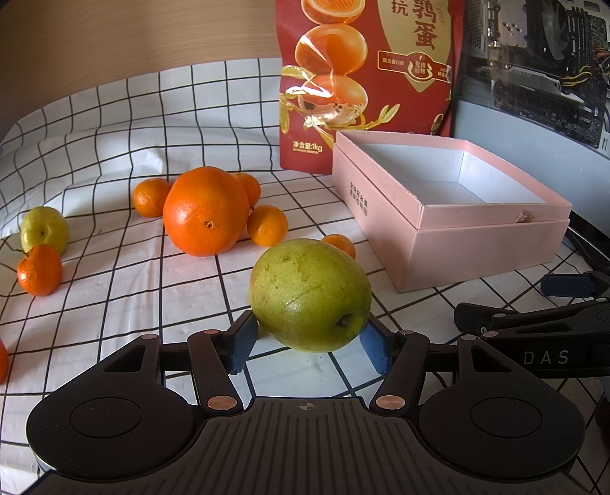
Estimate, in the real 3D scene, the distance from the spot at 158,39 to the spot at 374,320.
41.4 centimetres
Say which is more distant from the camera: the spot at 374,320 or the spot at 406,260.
the spot at 406,260
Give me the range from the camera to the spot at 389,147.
32.1 centimetres
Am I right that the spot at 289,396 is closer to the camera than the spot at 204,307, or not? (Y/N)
Y
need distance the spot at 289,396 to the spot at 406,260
10.8 centimetres
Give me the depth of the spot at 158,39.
26.4 centimetres
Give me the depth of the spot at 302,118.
33.5 centimetres
